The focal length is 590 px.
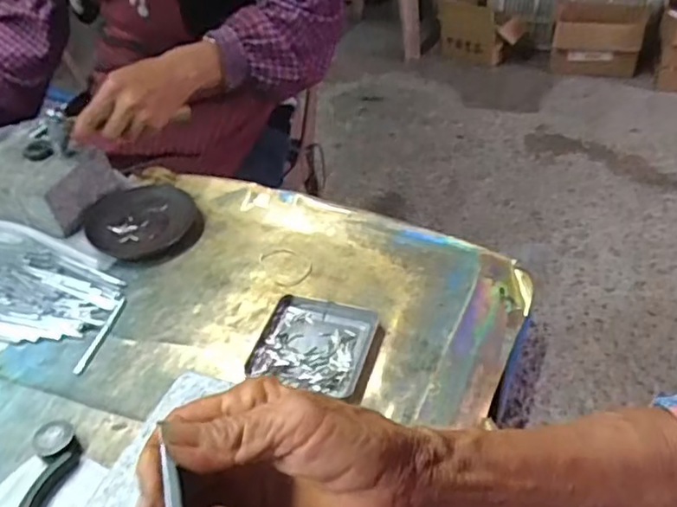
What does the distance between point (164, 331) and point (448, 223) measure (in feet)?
3.443

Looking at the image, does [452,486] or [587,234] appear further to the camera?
[587,234]

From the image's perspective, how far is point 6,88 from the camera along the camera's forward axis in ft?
3.054

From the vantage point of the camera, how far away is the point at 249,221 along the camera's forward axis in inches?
26.47

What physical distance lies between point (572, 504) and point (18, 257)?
1.966ft

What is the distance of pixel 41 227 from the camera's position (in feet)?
2.234

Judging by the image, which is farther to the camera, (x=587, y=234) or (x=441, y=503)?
(x=587, y=234)

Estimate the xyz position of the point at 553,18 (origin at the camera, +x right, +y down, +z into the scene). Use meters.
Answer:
(0.774, -0.845, 2.140)

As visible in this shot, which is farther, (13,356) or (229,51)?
(229,51)

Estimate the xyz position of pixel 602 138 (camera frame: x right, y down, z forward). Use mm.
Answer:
(740, -322, 1670)

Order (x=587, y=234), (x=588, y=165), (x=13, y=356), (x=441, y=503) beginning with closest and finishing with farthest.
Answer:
(x=441, y=503) < (x=13, y=356) < (x=587, y=234) < (x=588, y=165)

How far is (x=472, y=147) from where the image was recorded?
5.833 ft

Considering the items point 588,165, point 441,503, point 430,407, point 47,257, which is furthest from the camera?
point 588,165

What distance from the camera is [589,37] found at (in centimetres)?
202.2

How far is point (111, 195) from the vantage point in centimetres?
71.9

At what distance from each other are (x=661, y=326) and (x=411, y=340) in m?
0.891

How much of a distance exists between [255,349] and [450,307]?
0.181 meters

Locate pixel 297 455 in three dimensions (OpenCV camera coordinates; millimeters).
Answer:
(-16, 80, 234)

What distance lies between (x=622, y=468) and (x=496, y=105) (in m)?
1.861

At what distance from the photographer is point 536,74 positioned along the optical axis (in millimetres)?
2071

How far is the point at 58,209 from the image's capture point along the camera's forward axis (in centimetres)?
67.1

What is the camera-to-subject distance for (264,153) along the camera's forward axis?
955 mm

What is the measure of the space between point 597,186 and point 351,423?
1.485 metres
